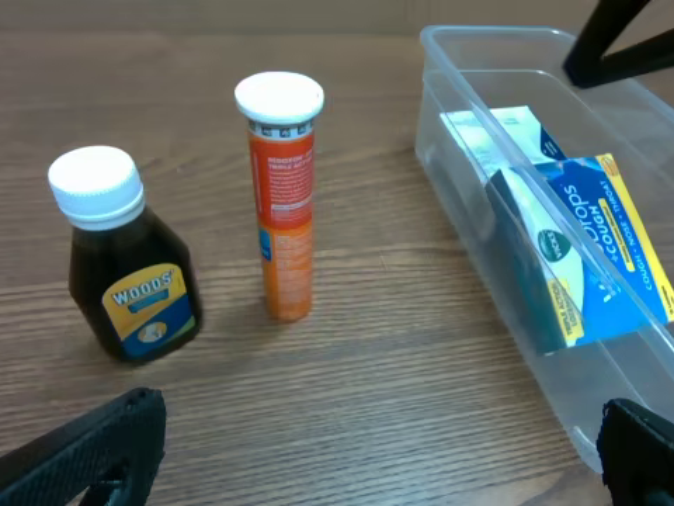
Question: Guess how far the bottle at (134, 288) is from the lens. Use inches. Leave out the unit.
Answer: 7.8

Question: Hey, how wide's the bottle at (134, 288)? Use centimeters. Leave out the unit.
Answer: 4.5

